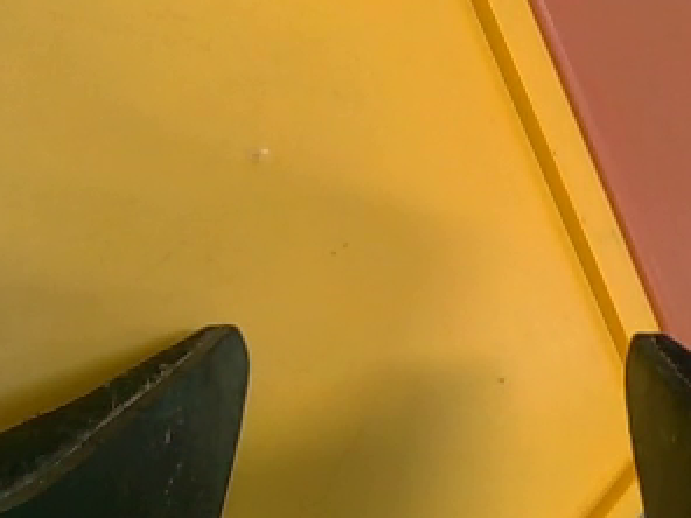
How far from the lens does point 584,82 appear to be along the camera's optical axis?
211 millimetres

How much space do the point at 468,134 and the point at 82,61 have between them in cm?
7.9

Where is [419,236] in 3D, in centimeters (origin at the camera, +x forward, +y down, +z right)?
(17.5, -0.4, 1.4)

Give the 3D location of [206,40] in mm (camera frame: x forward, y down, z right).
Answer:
(152, -36, -22)

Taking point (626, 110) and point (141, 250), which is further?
point (626, 110)

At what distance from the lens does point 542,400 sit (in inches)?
7.51

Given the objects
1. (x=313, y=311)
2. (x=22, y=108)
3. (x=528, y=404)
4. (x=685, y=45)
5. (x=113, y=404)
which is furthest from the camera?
(x=685, y=45)

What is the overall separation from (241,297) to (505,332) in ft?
0.201

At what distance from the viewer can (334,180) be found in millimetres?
164

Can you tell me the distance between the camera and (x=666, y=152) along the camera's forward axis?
22.7 cm

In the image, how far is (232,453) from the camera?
0.150m

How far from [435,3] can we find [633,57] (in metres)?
0.068

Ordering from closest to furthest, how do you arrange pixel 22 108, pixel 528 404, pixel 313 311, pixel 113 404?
pixel 113 404 < pixel 22 108 < pixel 313 311 < pixel 528 404

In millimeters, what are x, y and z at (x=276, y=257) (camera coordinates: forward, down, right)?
(156, 0, -11)

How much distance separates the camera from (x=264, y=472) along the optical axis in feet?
0.497

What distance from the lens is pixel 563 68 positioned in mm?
205

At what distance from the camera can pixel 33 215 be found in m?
0.134

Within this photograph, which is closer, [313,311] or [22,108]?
[22,108]

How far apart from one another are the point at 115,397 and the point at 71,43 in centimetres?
5.6

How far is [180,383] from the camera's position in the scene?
0.411 ft

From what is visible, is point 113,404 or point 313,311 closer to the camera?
point 113,404

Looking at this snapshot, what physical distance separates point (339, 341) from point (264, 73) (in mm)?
48

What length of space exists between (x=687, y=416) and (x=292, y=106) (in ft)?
0.286
